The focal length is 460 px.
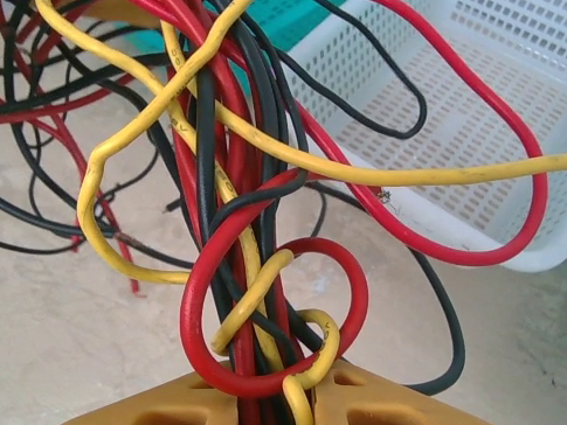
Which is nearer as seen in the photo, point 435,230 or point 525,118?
point 435,230

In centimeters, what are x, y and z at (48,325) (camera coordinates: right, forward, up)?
(-19.9, 38.4, -9.6)

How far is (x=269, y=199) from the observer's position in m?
0.080

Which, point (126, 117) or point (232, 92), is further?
point (126, 117)

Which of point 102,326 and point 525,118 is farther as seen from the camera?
point 525,118

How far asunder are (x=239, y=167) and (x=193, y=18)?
0.030m

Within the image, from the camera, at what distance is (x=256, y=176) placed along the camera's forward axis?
0.291 ft

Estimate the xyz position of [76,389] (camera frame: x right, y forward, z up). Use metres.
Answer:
(-0.164, 0.359, -0.140)

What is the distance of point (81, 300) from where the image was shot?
1.298ft

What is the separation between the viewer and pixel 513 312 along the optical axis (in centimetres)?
39.5

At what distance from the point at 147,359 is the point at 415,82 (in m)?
0.399

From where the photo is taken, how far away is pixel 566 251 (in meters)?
0.308

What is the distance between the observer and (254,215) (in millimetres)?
80

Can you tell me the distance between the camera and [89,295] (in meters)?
0.398

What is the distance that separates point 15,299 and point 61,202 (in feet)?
0.329

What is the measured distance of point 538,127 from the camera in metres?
0.488

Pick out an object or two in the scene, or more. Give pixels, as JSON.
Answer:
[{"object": "cables", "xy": [243, 229]}]

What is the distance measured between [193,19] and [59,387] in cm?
36.3
